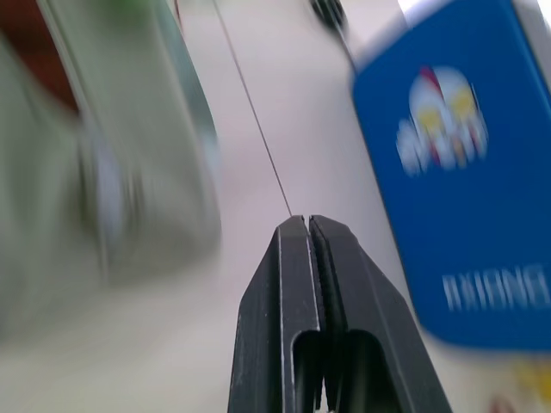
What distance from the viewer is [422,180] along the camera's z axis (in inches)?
14.37

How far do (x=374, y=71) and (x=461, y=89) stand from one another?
0.106 m

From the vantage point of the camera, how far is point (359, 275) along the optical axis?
0.067m

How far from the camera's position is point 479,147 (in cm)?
31.5

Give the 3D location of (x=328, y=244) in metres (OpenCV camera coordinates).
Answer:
(0.012, 0.008, 0.074)

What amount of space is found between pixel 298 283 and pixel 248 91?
0.311 meters

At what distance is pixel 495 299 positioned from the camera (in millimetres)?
324

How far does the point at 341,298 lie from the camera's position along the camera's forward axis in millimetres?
62

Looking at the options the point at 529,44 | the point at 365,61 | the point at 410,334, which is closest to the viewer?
the point at 410,334

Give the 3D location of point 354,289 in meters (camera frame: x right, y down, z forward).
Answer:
(0.016, 0.016, 0.064)

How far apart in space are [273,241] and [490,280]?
330 mm

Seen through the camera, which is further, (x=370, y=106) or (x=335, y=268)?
(x=370, y=106)

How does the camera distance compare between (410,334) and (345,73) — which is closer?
(410,334)

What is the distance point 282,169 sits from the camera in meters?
0.345

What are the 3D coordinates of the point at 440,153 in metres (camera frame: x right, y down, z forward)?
(0.172, -0.053, 0.345)

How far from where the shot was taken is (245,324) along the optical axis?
62 mm

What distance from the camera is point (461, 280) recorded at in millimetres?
346

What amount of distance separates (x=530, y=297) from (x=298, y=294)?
1.100 feet

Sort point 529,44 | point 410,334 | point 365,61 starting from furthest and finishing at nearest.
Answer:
1. point 365,61
2. point 529,44
3. point 410,334

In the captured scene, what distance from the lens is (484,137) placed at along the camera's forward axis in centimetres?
31.1

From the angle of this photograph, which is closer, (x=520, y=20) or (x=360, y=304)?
(x=360, y=304)

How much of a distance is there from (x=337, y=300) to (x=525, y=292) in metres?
0.330
